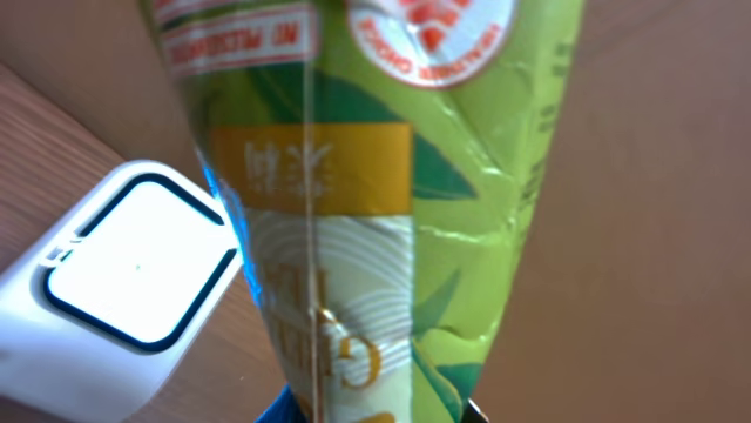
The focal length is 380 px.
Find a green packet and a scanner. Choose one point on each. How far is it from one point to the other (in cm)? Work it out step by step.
Green packet: pixel (351, 235), depth ≈ 6.1 cm
Scanner: pixel (129, 264), depth ≈ 19.9 cm
Difference across the image ≈ 12.7 cm
Depth difference = 19.9 - 6.1 = 13.8 cm
Distance = sqrt(difference across the image^2 + depth difference^2) = sqrt(12.7^2 + 13.8^2) = 18.8 cm
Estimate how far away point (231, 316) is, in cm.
30.3
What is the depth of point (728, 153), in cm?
22.7
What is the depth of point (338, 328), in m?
0.062
